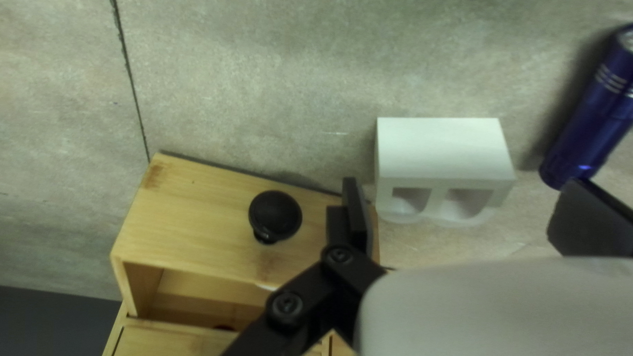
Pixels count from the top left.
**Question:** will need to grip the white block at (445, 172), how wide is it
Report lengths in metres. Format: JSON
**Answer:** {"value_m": 0.065}

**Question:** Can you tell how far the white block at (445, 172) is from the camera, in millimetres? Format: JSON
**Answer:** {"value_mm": 170}

